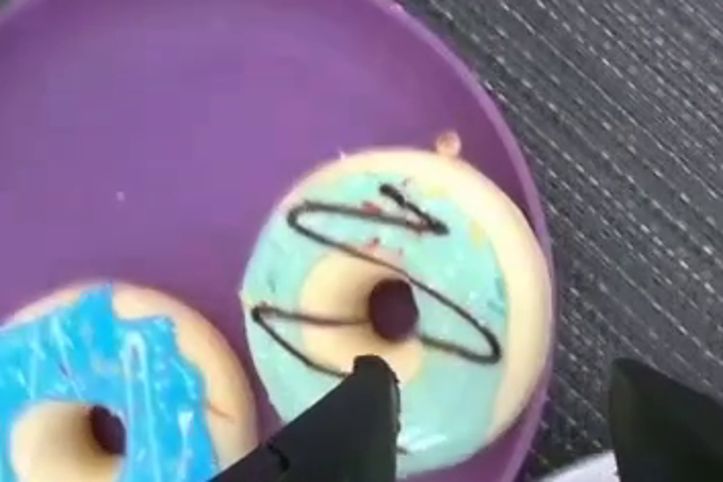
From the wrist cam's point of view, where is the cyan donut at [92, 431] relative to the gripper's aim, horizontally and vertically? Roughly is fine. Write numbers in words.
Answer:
left: eleven centimetres and down: five centimetres
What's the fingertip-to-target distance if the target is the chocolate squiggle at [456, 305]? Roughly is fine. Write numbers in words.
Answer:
five centimetres
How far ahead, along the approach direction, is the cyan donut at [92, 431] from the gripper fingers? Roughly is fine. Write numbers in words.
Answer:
six centimetres
